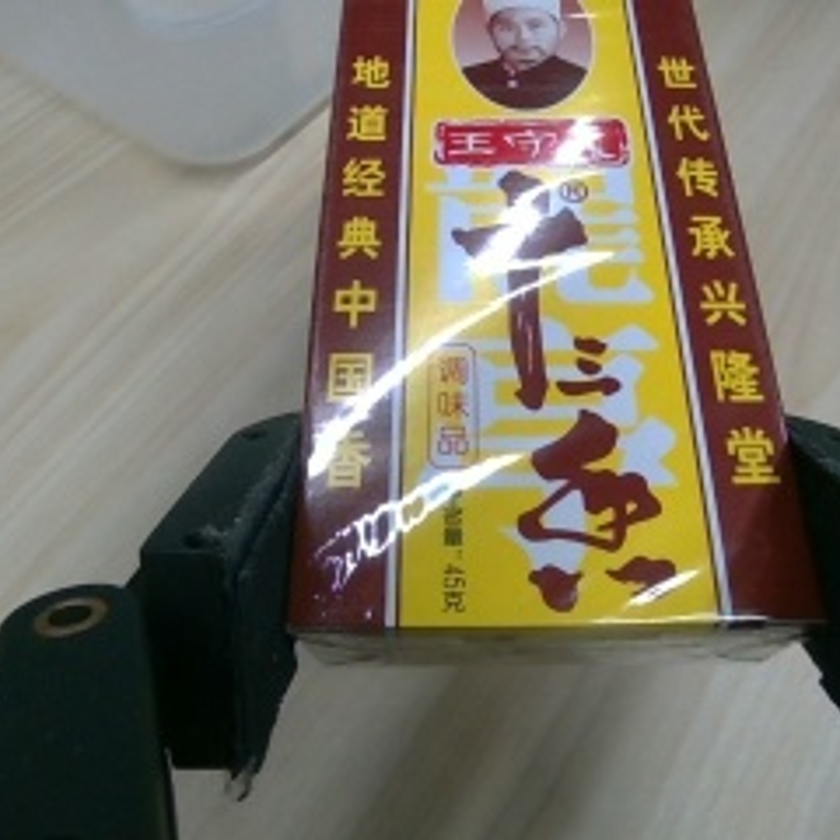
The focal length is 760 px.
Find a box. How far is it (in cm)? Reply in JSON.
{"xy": [551, 512], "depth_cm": 8.1}
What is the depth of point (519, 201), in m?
0.096
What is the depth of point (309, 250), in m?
0.204
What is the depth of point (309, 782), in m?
0.145
